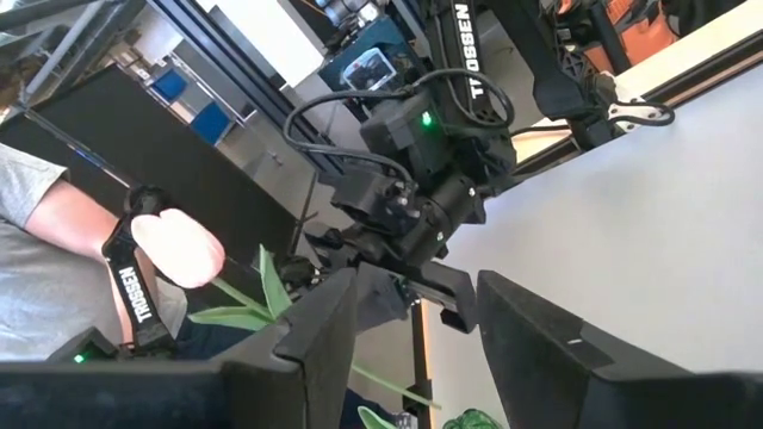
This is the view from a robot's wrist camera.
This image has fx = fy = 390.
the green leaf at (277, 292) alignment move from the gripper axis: 78 mm to the left, 75 mm down.
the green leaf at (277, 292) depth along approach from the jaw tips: 116 mm.
